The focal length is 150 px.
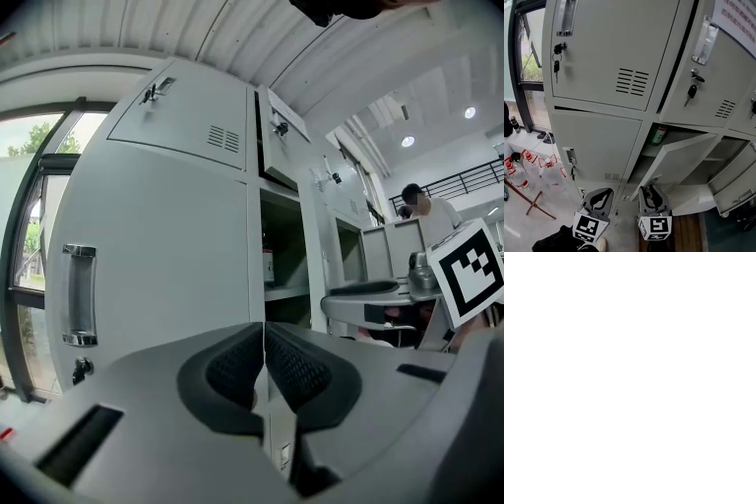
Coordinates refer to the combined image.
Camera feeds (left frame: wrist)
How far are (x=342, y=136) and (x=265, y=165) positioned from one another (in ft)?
15.555

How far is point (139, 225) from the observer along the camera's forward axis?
16.3cm

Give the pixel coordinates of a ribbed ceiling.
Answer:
(243,30)

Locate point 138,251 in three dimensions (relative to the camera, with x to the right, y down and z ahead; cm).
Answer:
(-13.7, 0.0, 15.8)

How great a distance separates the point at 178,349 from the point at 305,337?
73 millimetres

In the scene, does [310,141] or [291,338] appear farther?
[310,141]

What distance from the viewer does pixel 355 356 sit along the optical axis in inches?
2.11

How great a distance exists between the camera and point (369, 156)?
368.4 cm

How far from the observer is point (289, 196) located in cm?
33.0

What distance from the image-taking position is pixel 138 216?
6.39 inches

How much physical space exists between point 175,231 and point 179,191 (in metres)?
0.062

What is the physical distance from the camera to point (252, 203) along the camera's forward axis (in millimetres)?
272

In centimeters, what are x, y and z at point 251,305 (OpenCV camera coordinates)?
(-0.1, 8.7, 23.4)

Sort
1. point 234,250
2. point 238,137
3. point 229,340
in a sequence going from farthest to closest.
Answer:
point 238,137, point 234,250, point 229,340

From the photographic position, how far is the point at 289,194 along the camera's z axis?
0.334m

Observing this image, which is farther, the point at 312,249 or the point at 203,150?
the point at 203,150

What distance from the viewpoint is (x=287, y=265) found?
1.892 ft

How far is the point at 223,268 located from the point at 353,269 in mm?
654
